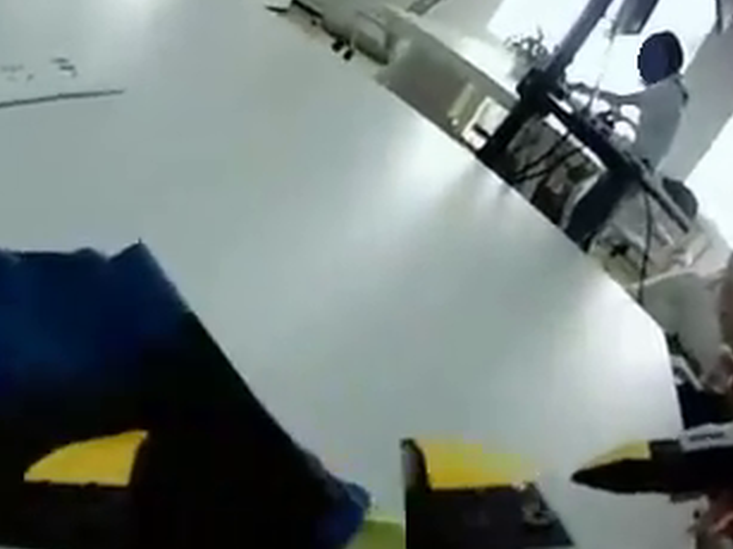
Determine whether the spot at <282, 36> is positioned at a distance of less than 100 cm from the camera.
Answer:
Yep.
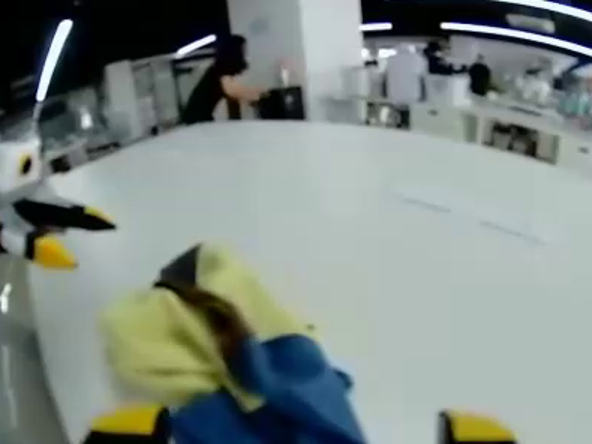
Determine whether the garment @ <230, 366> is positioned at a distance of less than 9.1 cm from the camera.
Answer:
Nope.
